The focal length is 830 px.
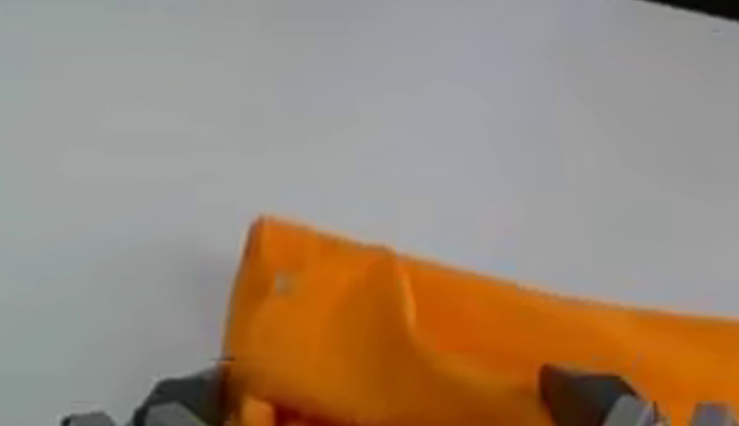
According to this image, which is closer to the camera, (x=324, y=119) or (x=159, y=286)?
(x=159, y=286)

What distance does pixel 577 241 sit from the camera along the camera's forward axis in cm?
35.3

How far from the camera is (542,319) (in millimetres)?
284

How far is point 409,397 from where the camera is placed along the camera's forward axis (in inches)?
9.76

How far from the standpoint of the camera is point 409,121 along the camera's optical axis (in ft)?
1.327

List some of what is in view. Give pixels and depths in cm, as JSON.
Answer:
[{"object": "hem", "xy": [377, 377], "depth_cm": 24.5}]

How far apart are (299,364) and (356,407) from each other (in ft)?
0.072

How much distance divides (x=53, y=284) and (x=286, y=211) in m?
0.094

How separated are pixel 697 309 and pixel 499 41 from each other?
0.790ft

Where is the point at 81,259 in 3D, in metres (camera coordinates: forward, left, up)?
(0.273, 0.096, -0.015)

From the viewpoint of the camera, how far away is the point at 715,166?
445 millimetres

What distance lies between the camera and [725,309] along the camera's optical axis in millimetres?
337

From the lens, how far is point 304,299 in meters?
0.262

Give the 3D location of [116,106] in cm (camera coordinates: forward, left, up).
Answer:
(35.5, 11.0, 4.6)

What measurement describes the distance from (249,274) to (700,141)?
307mm

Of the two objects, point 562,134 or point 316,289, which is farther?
point 562,134

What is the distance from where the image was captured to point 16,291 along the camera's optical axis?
254 millimetres

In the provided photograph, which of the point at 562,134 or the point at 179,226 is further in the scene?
the point at 562,134
